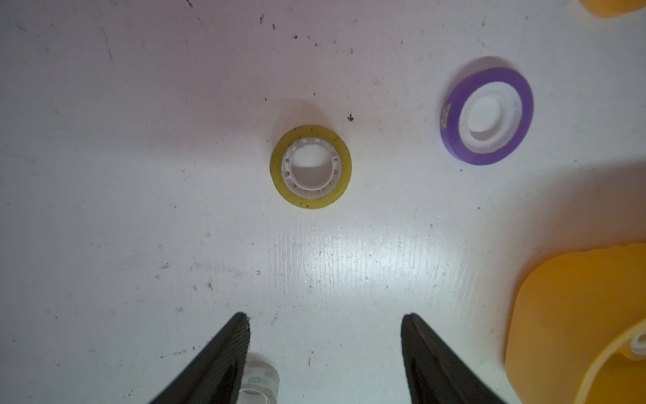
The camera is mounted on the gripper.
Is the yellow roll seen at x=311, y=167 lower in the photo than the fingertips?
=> No.
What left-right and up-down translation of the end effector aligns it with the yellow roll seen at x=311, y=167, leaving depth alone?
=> Left: 0.3 in; up: 1.5 in.
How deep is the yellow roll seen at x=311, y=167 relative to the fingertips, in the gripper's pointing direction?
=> 3.3 in.
